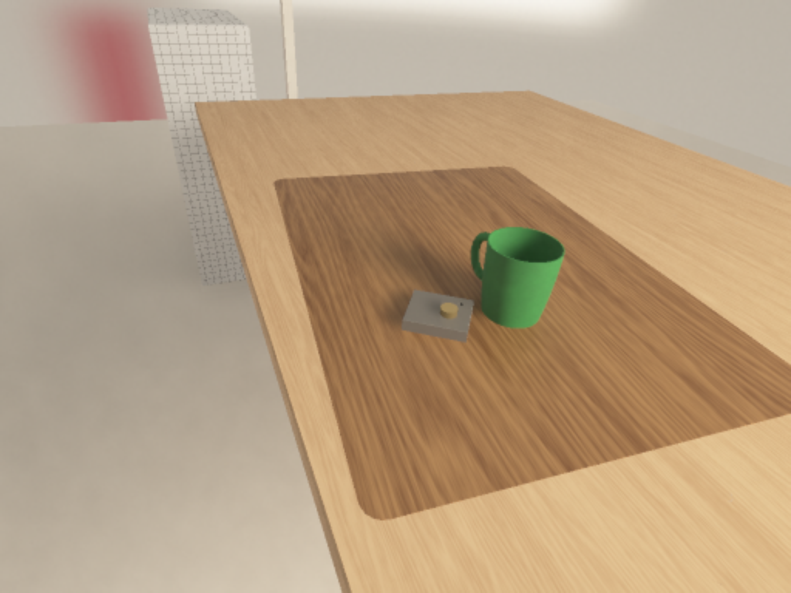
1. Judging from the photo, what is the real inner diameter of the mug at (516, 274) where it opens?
73 millimeters.
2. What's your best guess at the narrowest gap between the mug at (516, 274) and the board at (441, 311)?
8 millimeters.
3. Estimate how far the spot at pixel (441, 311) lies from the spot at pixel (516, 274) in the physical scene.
83 millimeters.
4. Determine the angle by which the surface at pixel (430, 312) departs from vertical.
90°.
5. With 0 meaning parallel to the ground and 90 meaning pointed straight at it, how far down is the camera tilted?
35°.
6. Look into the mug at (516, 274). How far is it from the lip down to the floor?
80 millimeters.
